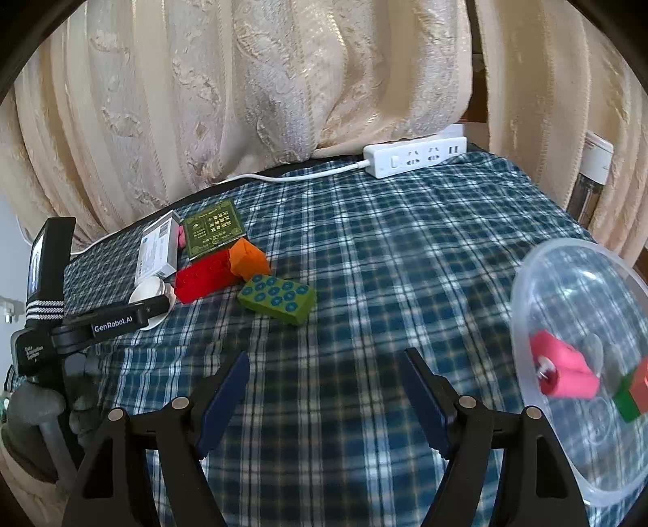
What is the depth value of the green brick at 286,300 in inches? Just the number.

7.3

Grasp planning: width of the green brick at 286,300 in inches? Just the number.

1.2

